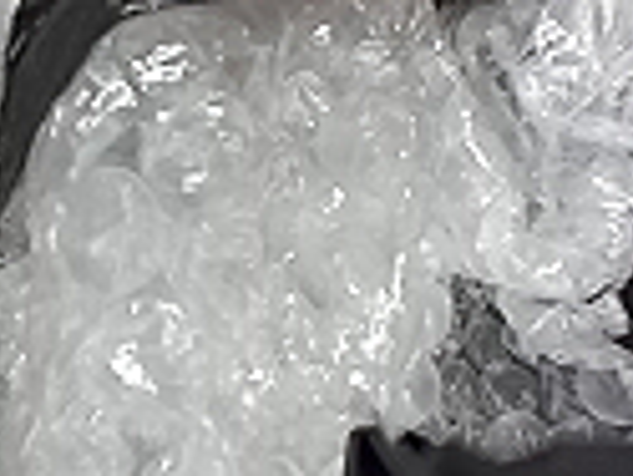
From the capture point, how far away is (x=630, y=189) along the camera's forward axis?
0.20 m

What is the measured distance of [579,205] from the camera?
0.20 m

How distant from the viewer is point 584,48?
195mm

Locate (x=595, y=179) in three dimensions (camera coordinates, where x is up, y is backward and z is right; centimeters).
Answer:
(2.5, -20.0, 11.8)

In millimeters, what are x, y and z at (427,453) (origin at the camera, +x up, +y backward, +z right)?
(-43, -93, 22)

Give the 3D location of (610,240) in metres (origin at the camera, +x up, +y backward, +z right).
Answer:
(-0.001, -0.201, 0.125)

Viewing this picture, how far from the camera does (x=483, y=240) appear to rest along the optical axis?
0.19 meters

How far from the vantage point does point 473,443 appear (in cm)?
16.8

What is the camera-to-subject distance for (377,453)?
98mm

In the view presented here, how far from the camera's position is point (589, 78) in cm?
19.7

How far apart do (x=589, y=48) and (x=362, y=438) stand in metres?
0.18

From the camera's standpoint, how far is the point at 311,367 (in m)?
0.13

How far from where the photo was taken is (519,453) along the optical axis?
174 mm
